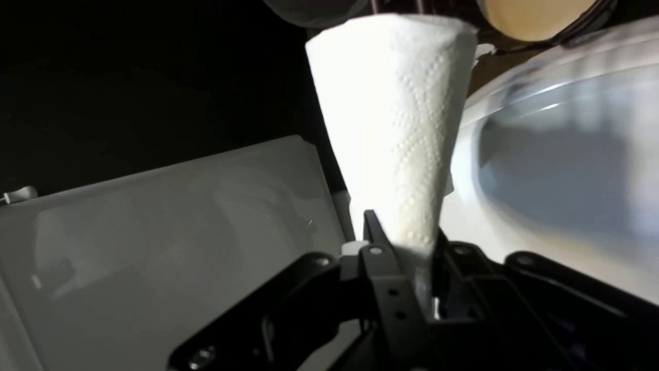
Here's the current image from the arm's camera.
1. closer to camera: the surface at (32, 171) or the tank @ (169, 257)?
The tank @ (169, 257)
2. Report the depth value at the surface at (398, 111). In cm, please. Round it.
About 14 cm
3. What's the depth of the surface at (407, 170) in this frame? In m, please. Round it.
About 0.14 m
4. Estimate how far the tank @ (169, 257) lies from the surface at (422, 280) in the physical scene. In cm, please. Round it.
About 27 cm
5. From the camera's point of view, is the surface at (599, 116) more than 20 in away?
No
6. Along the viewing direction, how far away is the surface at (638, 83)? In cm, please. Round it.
About 26 cm
